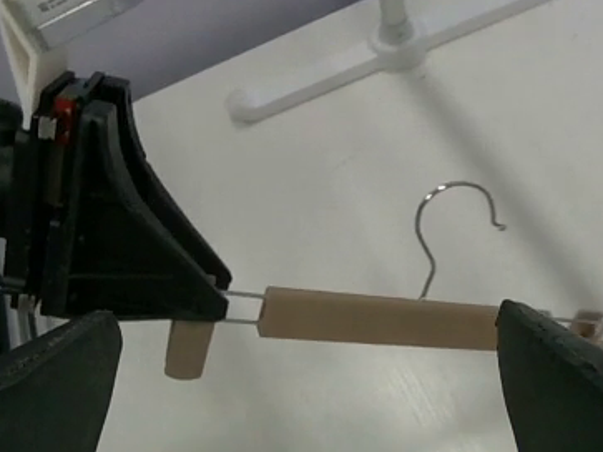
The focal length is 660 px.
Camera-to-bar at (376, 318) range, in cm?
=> 35.0 cm
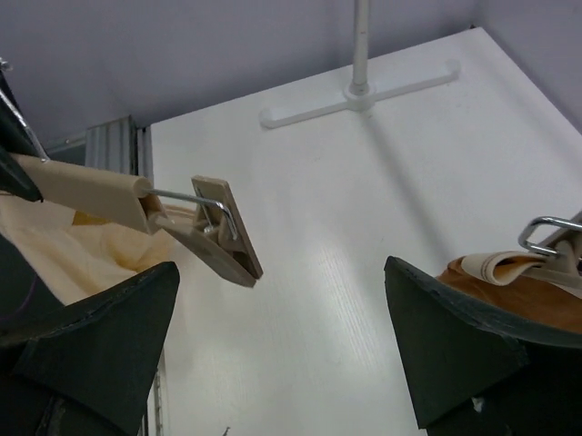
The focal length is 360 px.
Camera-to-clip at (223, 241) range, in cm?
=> 14.7 cm
